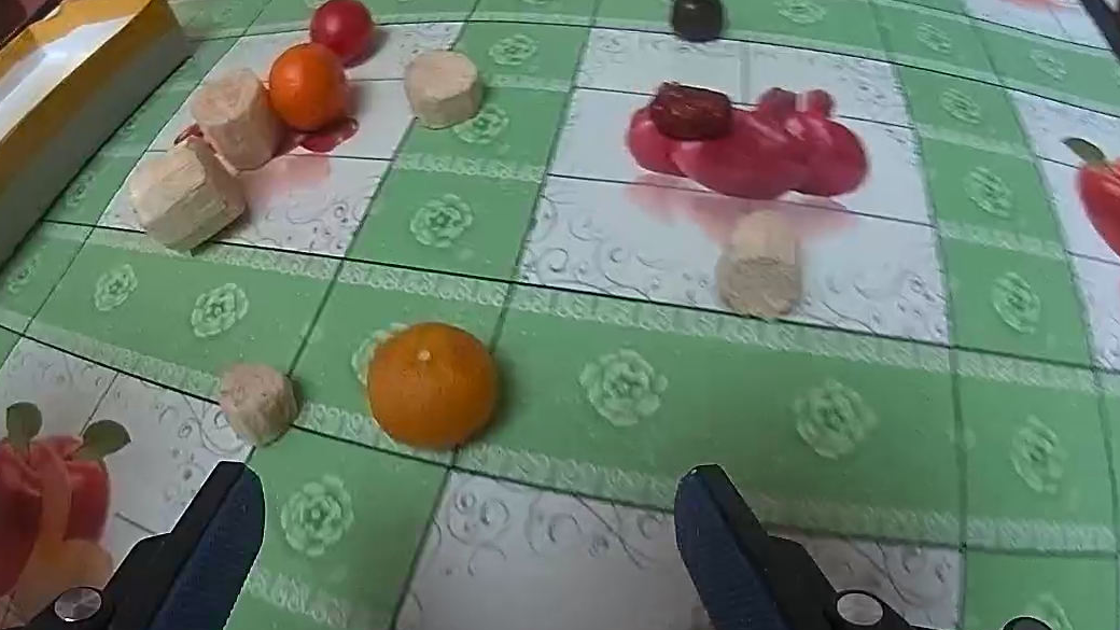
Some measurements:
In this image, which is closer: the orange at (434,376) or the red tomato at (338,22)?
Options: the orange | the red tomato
the orange
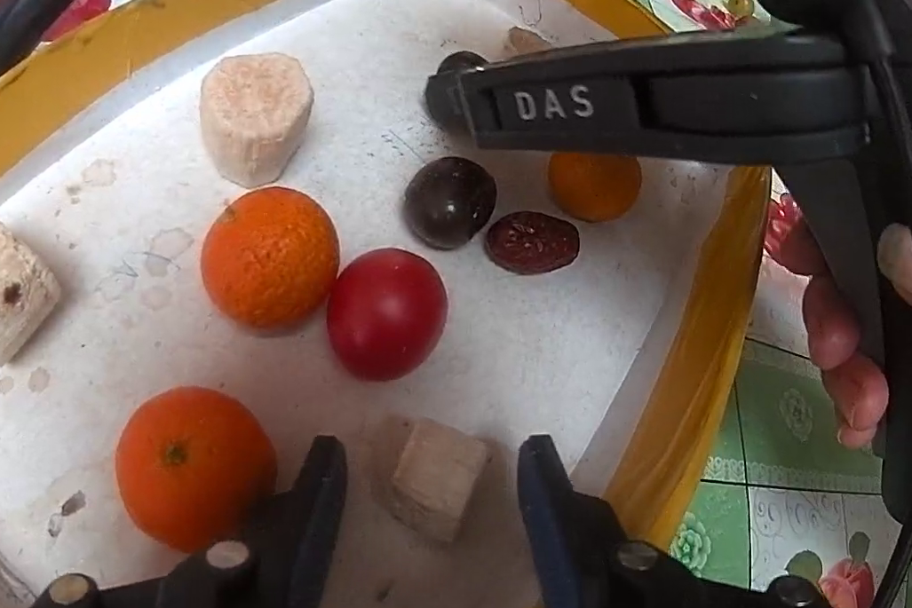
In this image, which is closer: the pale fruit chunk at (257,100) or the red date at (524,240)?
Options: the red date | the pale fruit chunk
the pale fruit chunk
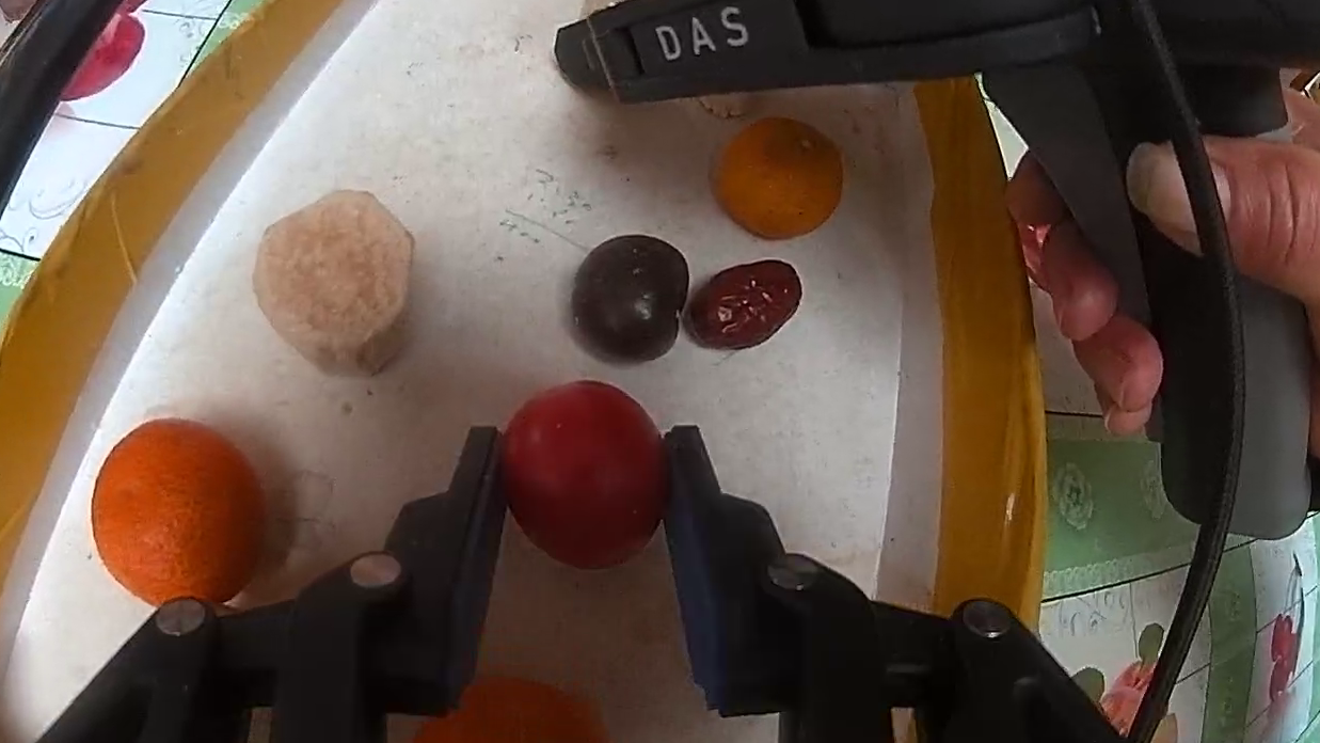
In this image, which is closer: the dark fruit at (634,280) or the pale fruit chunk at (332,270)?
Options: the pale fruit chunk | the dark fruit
the pale fruit chunk
